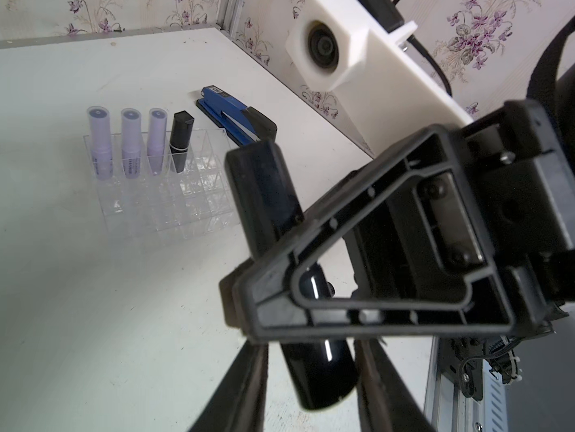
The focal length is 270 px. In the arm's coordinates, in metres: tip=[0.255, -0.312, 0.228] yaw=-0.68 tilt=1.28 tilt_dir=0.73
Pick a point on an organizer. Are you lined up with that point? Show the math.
Organizer: at (165, 199)
Where the gripper would land, going straight down: (313, 341)
Gap right in the picture ~ -0.092 m
Gap up in the picture ~ 0.195 m
Picture right, in the arm's axes = (cos(yaw), sin(yaw)) = (cos(-0.68), sin(-0.68)) = (0.778, -0.629)
Picture up, in the arm's axes = (-sin(yaw), cos(yaw)) = (0.629, 0.778)
Move = gap right * picture right + gap up * picture up = -0.092 * (0.778, -0.629) + 0.195 * (0.629, 0.778) = (0.051, 0.210) m
Goal = tip + move = (0.255, -0.312) + (0.051, 0.210) = (0.306, -0.102) m
Length of the move = sqrt(0.051**2 + 0.210**2) = 0.216 m
Lined up (within 0.02 m)? 0.216 >= 0.02, so no
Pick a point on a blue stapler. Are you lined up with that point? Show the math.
Blue stapler: at (249, 127)
Where the gripper would land, going straight down: (313, 341)
Gap right in the picture ~ -0.022 m
Gap up in the picture ~ 0.341 m
Picture right, in the arm's axes = (cos(yaw), sin(yaw)) = (cos(-0.68), sin(-0.68)) = (0.778, -0.629)
Picture up, in the arm's axes = (-sin(yaw), cos(yaw)) = (0.629, 0.778)
Move = gap right * picture right + gap up * picture up = -0.022 * (0.778, -0.629) + 0.341 * (0.629, 0.778) = (0.197, 0.279) m
Goal = tip + move = (0.255, -0.312) + (0.197, 0.279) = (0.452, -0.033) m
Length of the move = sqrt(0.197**2 + 0.279**2) = 0.342 m
Lined up (within 0.02 m)? 0.342 >= 0.02, so no
